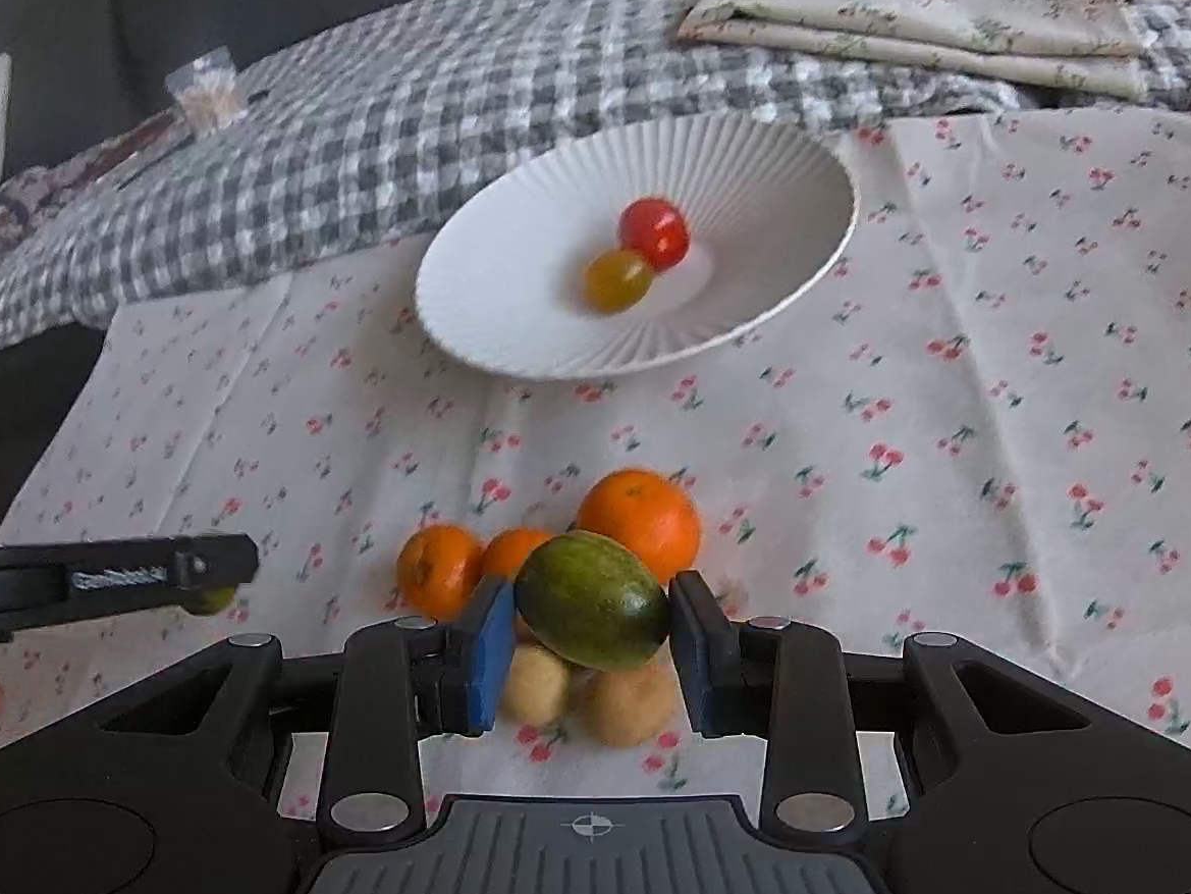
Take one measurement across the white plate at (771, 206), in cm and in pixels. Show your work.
True size ≈ 20.8 cm
Edge pixels: (417, 308), (855, 186)
Apparent size = sqrt((855 - 417)^2 + (308 - 186)^2) = 455 px
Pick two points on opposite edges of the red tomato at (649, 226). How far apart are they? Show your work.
True size ≈ 3.6 cm
Edge pixels: (626, 210), (686, 253)
Apparent size = sqrt((686 - 626)^2 + (253 - 210)^2) = 74 px
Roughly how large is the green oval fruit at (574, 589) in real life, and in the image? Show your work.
True size ≈ 2.9 cm
Edge pixels: (529, 557), (658, 649)
Apparent size = sqrt((658 - 529)^2 + (649 - 557)^2) = 158 px
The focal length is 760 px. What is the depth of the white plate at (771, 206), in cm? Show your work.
Distance = focal length * true size / apparent size = 760 * 20.8 / 455 = 34.7 cm
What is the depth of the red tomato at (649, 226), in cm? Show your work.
Distance = focal length * true size / apparent size = 760 * 3.6 / 74 = 37.0 cm
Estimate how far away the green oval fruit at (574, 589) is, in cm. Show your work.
Distance = focal length * true size / apparent size = 760 * 2.9 / 158 = 13.9 cm
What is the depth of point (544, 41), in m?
0.52
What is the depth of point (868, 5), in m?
0.41
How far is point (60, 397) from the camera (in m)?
0.61
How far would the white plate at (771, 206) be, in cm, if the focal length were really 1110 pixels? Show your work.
Distance = focal length * true size / apparent size = 1110 * 20.8 / 455 = 50.7 cm
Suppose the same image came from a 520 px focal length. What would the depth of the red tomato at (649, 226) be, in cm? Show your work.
Distance = focal length * true size / apparent size = 520 * 3.6 / 74 = 25.3 cm
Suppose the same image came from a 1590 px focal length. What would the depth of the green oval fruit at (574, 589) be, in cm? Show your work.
Distance = focal length * true size / apparent size = 1590 * 2.9 / 158 = 29.2 cm
